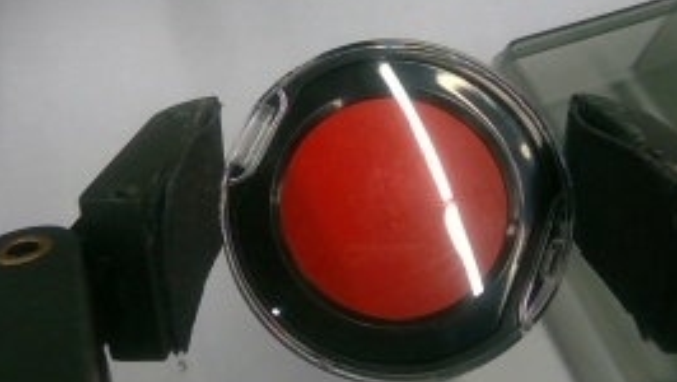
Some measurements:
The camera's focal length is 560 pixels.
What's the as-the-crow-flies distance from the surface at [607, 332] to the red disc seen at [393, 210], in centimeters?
10.6 centimeters

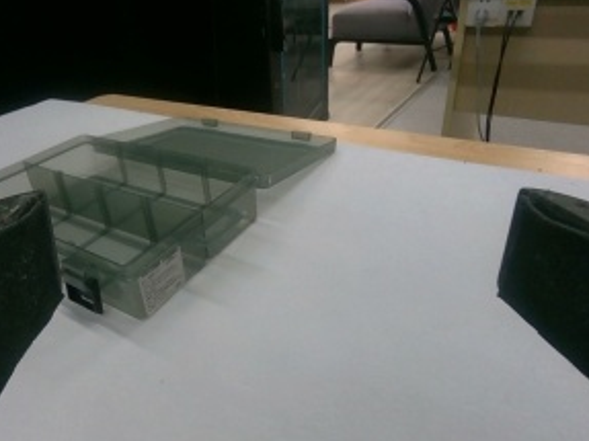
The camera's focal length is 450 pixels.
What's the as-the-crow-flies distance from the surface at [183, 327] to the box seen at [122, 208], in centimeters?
11.4 centimeters

